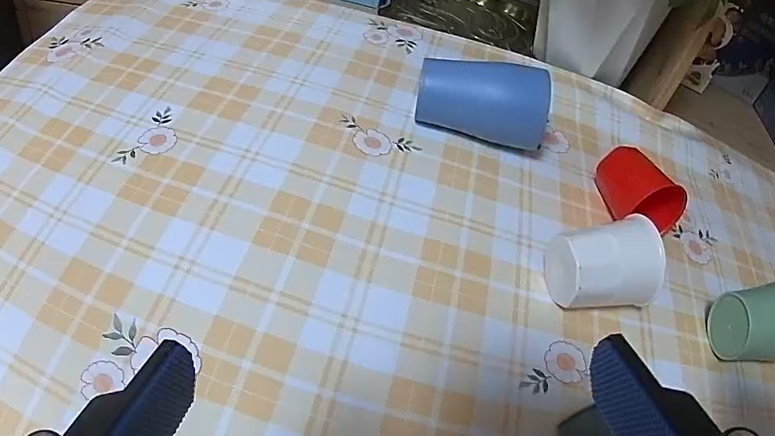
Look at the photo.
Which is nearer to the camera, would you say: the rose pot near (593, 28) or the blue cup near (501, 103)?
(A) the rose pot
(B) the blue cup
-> B
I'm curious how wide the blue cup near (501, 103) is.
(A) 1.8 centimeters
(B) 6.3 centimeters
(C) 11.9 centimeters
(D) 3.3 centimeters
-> B
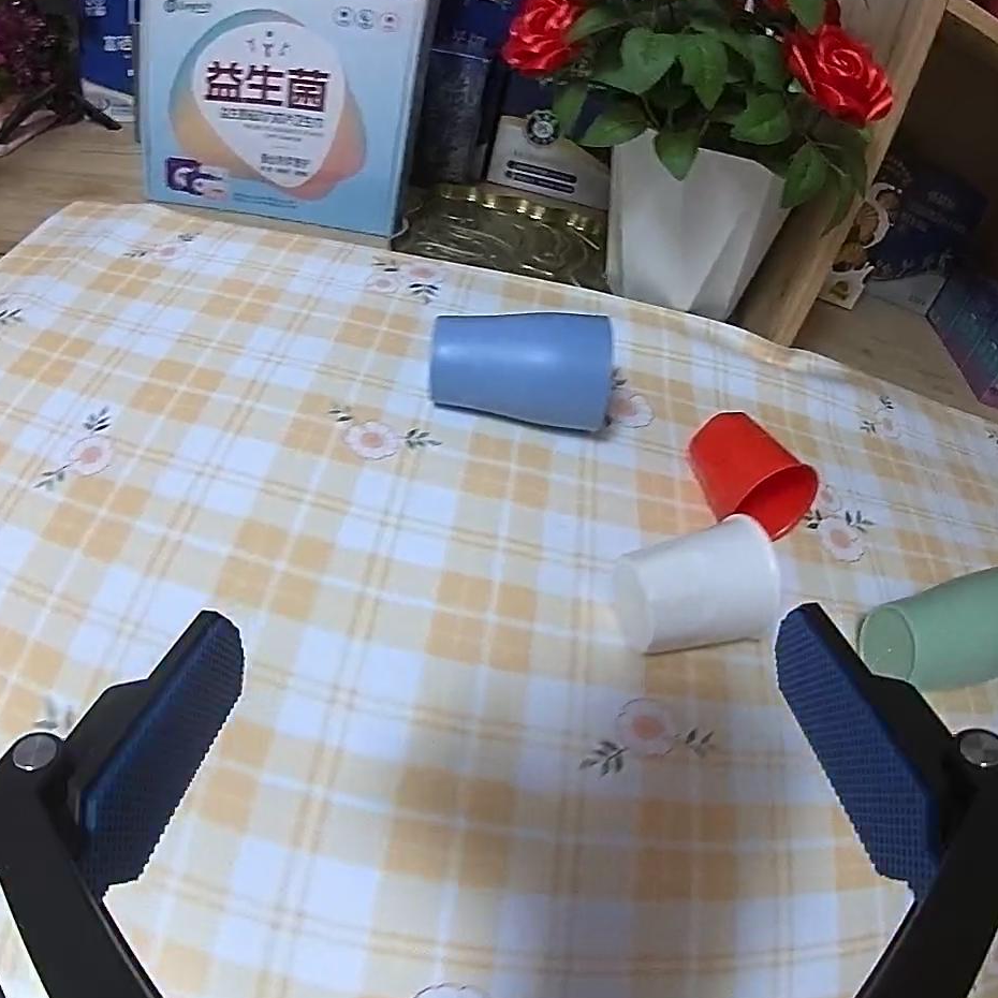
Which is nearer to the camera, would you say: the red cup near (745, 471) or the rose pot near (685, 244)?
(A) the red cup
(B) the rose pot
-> A
